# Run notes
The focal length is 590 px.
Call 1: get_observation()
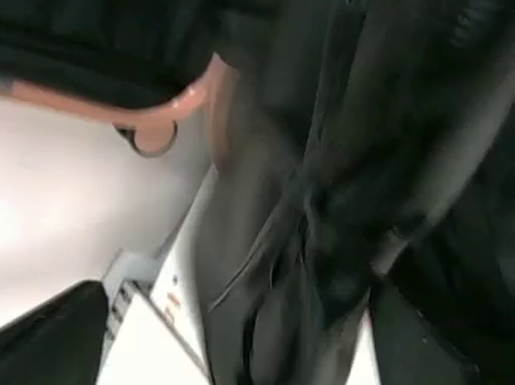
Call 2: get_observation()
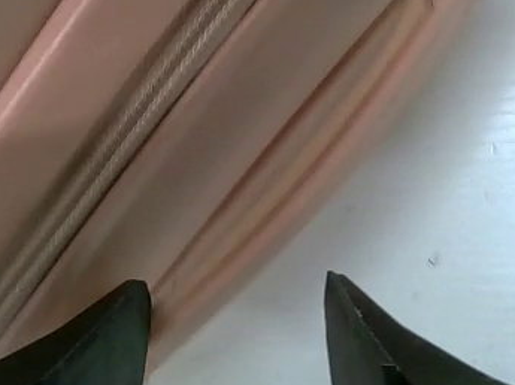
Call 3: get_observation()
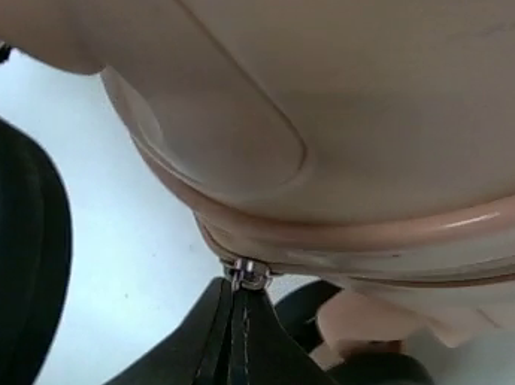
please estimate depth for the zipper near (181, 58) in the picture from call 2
~0.114 m
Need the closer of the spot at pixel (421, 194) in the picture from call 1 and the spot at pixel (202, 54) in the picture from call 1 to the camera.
the spot at pixel (421, 194) in the picture from call 1
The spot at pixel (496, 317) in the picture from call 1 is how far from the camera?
~0.410 m
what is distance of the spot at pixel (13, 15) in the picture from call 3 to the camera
~0.076 m
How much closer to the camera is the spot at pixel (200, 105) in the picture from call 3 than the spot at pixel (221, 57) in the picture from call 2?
0.033 m
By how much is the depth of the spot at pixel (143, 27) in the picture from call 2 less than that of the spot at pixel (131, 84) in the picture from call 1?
0.428 m
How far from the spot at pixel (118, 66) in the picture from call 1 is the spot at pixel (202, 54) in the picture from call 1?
~0.076 m
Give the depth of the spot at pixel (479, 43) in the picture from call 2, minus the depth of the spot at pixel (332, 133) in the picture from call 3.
0.111 m
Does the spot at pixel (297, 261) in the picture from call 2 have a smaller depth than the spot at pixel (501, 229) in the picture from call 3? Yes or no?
no
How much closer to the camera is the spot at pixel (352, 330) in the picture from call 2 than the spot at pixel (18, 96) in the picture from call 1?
0.384 m
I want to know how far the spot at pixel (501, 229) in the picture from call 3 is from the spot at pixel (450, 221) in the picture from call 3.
~0.008 m
